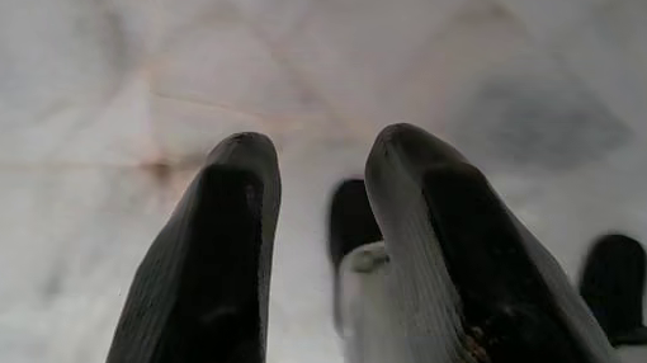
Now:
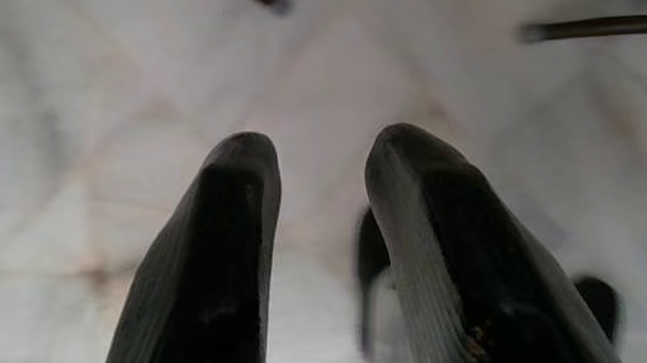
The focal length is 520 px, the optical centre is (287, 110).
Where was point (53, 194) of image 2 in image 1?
[118, 90]
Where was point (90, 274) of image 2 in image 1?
[153, 168]
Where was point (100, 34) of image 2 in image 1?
out of view
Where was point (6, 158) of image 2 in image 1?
[72, 57]
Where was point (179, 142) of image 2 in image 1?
[242, 39]
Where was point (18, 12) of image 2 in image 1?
out of view
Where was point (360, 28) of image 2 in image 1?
out of view
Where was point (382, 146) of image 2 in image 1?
on the gripper
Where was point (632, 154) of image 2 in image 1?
out of view
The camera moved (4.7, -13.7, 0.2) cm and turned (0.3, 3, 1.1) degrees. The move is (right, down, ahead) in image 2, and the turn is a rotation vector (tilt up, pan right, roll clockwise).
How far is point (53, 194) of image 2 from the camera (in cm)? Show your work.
Same point in image 1: (118, 90)
Lens distortion: small
Without the rotation = (118, 90) rotated by (-0.3, -3, -1.1) degrees = (87, 96)
Disparity in y = 96 - 194 = -98 px
Pixels from centre = 96 - 110 = -14 px
Depth = (focal length * move down - pixels from centre * move ahead) / disparity = (520 * (-13.7) - (-14) * 0.2) / (-98) = (-7124 - (-2.8)) / (-98) = -7121.2 / (-98) = 72.7 cm
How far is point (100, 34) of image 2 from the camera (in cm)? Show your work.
Same point in image 1: out of view, so can't triangulate
Depth: about 76.8 cm
